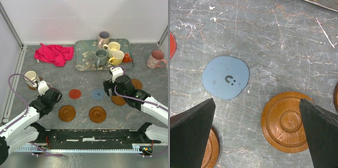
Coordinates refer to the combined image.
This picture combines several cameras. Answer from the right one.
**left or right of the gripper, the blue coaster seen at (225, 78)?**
left

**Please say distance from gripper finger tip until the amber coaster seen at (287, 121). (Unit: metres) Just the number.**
0.146

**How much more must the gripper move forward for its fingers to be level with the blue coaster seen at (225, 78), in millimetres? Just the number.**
109

